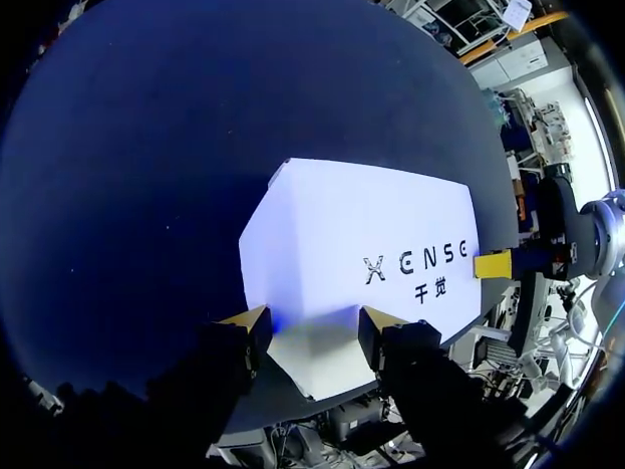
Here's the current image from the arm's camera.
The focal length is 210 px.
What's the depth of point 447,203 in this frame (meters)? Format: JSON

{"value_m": 0.157}

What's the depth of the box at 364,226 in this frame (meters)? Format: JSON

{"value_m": 0.118}

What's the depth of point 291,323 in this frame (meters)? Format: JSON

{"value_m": 0.109}

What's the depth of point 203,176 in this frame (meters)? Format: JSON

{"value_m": 0.125}

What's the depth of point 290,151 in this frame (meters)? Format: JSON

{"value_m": 0.149}

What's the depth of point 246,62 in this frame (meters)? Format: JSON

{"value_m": 0.137}

